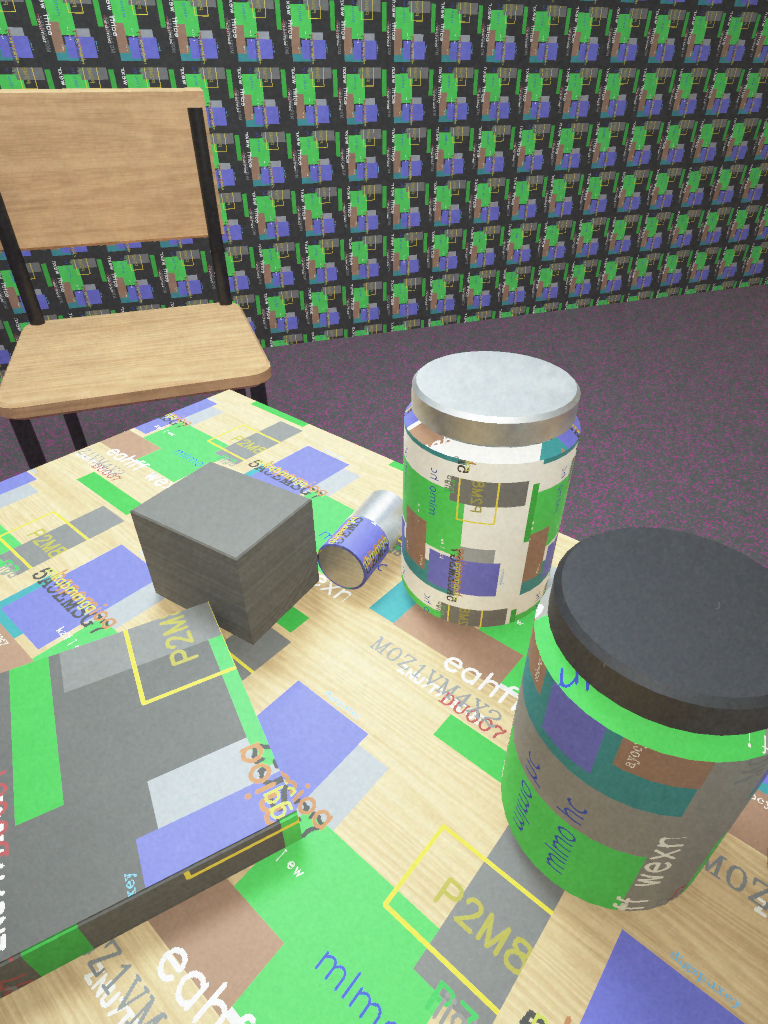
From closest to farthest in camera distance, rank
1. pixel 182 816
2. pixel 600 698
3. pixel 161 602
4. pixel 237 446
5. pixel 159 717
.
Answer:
pixel 600 698, pixel 182 816, pixel 159 717, pixel 161 602, pixel 237 446

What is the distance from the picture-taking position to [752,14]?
226.7 cm

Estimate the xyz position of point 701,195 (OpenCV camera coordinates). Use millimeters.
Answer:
(1412, -1408, 2632)

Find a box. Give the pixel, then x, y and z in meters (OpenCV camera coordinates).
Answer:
[229,547], at (-0.075, 0.017, 0.287)

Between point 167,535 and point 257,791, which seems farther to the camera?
point 167,535

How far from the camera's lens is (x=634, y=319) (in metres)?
2.61

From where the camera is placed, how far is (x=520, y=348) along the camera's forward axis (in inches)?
91.97

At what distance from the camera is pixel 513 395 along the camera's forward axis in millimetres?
267

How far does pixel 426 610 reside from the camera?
0.33 meters

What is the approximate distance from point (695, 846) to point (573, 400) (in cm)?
17.4

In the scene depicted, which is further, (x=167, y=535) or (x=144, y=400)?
(x=144, y=400)

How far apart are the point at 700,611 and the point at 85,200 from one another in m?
1.31

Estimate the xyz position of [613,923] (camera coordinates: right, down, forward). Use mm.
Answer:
(82, 147, 212)

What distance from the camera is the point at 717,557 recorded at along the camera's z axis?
0.19 meters

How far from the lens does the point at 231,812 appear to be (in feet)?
0.74

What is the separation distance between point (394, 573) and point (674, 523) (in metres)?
1.26

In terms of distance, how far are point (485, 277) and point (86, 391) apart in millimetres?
1969

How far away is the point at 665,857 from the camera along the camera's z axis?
0.18 m
